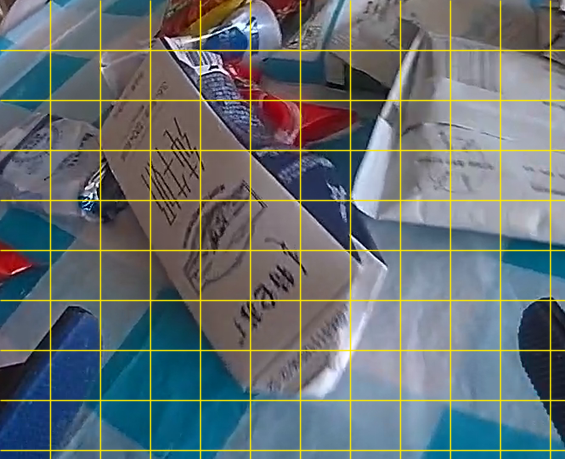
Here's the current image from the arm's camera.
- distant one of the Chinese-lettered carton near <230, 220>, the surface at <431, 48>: the surface at <431, 48>
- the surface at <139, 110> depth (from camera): 7.8 in
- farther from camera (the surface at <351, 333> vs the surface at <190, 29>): the surface at <190, 29>
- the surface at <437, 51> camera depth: 7.3 in
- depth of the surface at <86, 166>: 8.6 in
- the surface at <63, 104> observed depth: 11.5 in
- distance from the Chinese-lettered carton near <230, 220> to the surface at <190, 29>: 6.0 in
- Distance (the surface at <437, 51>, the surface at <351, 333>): 4.5 in
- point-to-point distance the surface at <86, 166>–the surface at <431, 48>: 6.1 in
